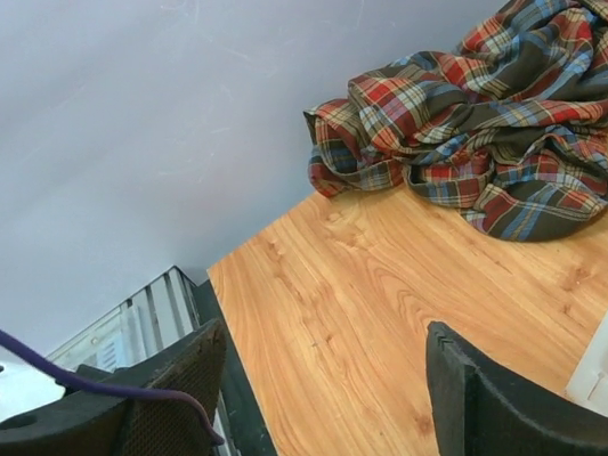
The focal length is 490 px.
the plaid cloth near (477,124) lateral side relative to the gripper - Right
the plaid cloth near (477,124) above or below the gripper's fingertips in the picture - Above
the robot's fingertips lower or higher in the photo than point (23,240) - Lower
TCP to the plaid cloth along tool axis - 31.7 cm
